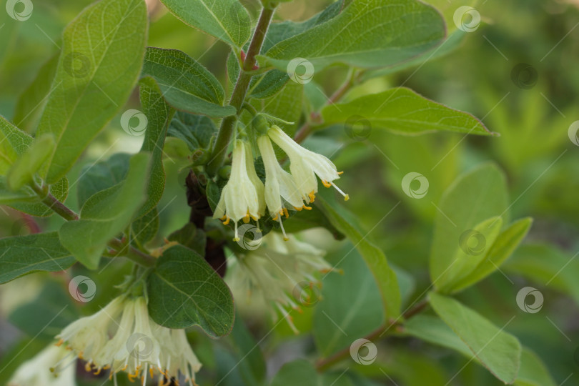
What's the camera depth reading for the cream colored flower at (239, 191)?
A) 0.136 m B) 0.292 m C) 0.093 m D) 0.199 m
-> A
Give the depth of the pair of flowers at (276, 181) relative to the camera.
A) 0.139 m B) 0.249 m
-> A
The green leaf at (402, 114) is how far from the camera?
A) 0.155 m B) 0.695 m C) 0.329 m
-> A
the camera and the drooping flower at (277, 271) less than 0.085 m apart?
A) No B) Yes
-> A
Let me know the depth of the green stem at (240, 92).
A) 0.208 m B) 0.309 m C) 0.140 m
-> C
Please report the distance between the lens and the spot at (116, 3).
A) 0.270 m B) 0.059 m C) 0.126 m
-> C
